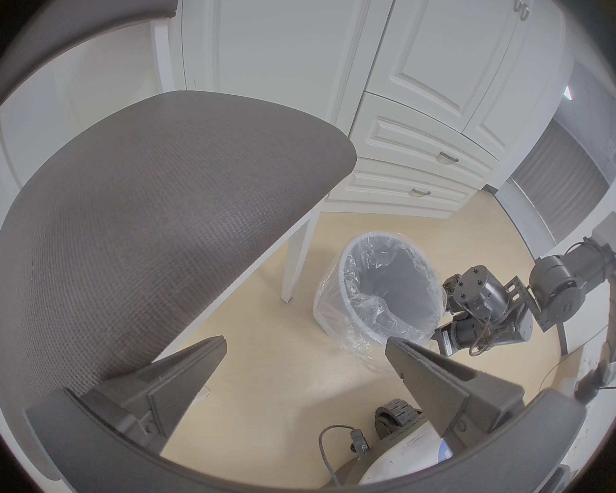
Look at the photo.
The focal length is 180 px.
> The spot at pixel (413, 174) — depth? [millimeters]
570
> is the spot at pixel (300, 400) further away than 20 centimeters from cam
Yes
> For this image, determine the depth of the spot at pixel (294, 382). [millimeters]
369
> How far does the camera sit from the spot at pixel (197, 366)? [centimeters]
5.9
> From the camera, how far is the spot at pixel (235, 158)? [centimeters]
8.7
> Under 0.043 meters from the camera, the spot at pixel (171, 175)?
No
